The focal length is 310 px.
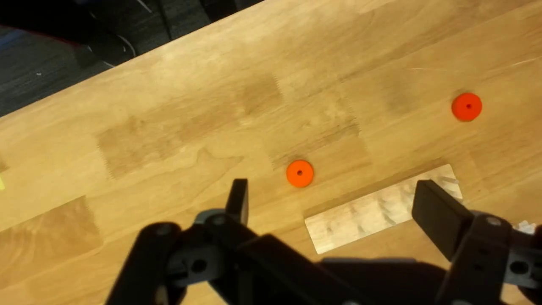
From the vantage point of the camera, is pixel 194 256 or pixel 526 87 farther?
pixel 526 87

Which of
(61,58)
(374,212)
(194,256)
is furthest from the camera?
(61,58)

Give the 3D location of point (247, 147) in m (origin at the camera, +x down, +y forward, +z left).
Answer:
(-0.010, 0.440, 0.036)

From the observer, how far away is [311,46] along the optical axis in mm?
434

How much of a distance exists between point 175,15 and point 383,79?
0.99 m

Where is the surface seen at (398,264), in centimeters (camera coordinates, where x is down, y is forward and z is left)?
(3.4, 9.5, -3.9)

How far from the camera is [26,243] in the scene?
17.72 inches

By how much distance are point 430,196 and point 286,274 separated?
0.09 metres

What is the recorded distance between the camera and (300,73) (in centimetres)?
43.6

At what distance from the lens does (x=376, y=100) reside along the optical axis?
17.16 inches

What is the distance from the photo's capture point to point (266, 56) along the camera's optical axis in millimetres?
435

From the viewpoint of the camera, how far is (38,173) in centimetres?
44.7

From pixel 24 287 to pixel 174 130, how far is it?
0.32 m

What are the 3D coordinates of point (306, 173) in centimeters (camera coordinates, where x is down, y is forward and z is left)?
(2.7, 43.2, -4.8)

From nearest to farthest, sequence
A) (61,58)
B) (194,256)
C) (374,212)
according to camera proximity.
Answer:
(194,256), (374,212), (61,58)

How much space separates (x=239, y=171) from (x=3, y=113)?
1291 millimetres

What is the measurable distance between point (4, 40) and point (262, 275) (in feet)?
5.24

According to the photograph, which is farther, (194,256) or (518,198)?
(518,198)

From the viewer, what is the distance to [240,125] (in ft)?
1.44

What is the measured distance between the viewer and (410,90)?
0.43m

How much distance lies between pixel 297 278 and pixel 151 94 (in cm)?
41.7

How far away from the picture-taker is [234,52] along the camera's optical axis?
1.428 ft
